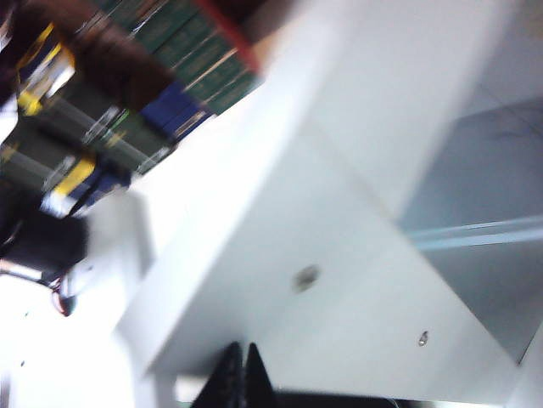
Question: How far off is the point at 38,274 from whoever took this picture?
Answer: 35.3 centimeters from the camera.

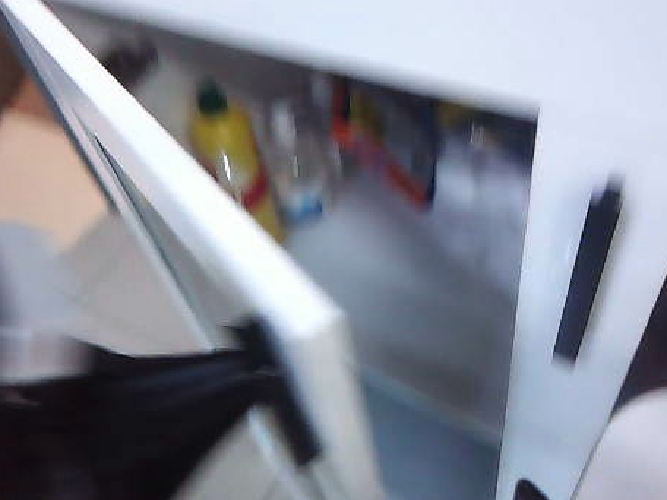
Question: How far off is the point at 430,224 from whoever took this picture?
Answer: 76.1 centimeters from the camera.

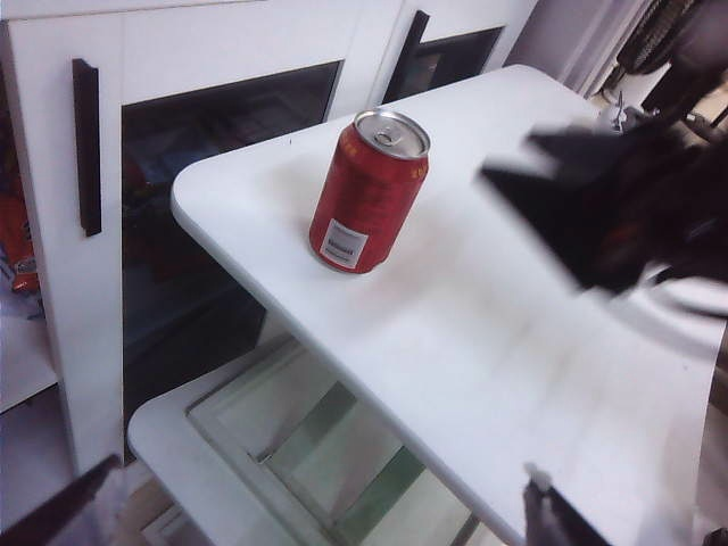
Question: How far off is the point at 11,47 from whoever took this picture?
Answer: 29.4 centimeters from the camera.

